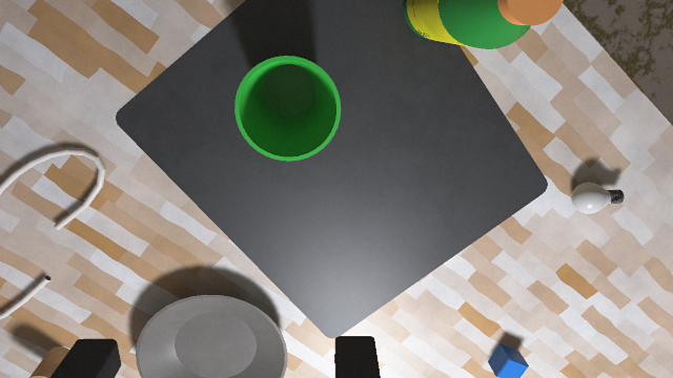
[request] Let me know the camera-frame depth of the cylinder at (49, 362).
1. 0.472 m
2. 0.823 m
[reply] 1
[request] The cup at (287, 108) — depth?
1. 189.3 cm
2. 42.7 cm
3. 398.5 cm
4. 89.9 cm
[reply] 2
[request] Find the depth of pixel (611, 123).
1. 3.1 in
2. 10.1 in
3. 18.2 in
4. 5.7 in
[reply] 3
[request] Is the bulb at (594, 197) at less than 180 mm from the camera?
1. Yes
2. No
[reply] 2
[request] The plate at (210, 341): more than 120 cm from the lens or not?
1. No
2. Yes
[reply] 1
